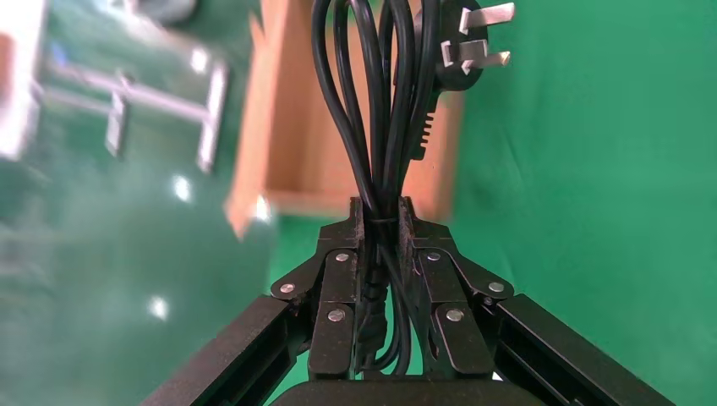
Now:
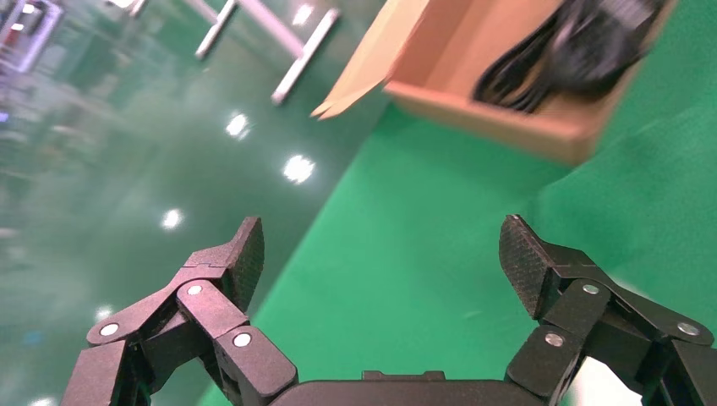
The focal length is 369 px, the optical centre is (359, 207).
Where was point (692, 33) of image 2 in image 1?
[490, 78]
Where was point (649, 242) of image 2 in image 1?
[521, 276]
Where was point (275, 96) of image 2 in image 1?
[202, 160]
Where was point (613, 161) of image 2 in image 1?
[471, 211]
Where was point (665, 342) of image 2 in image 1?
on the gripper
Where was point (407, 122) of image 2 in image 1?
[300, 215]
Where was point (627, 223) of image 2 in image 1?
[500, 264]
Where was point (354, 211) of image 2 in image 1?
hidden
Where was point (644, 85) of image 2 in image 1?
[471, 133]
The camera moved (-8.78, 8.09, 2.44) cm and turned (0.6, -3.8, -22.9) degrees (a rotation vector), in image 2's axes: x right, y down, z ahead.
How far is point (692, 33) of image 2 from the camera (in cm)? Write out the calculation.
Match in image 1: (490, 78)
Lens distortion: small
With the camera's turn undone = (490, 78) rotated by (-0.6, 3.8, 22.9) degrees = (558, 146)
Parallax in x = 558 − 692 = -134 px
Pixels from centre = 558 − 359 = 199 px
Depth = (focal length × move right − pixels from centre × move ahead) / parallax = (369 × (-8.78) − 199 × 2.44) / (-134) = (-3239.82 − 485.56) / (-134) = -3725.38 / (-134) = 27.8 cm
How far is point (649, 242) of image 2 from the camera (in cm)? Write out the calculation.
Match in image 1: (521, 276)
Lens distortion: small
With the camera's turn undone = (521, 276) rotated by (-0.6, 3.8, 22.9) degrees = (509, 346)
Parallax in x = 509 − 649 = -140 px
Pixels from centre = 509 − 359 = 150 px
Depth = (focal length × move right − pixels from centre × move ahead) / parallax = (369 × (-8.78) − 150 × 2.44) / (-140) = (-3239.82 − 366) / (-140) = -3605.82 / (-140) = 25.8 cm
